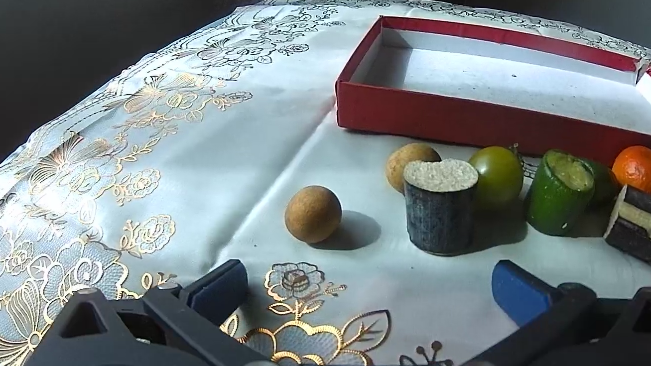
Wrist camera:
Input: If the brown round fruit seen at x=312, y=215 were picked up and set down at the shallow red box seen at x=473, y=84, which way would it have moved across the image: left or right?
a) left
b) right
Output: b) right
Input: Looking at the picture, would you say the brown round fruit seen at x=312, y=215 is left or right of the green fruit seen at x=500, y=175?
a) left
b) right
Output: a) left
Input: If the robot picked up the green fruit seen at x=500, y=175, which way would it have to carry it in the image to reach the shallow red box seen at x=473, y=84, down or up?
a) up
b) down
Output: a) up
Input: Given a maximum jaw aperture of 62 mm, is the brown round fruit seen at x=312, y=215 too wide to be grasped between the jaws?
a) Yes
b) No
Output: b) No
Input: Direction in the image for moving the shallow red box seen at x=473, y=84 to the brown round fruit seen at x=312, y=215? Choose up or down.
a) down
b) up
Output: a) down
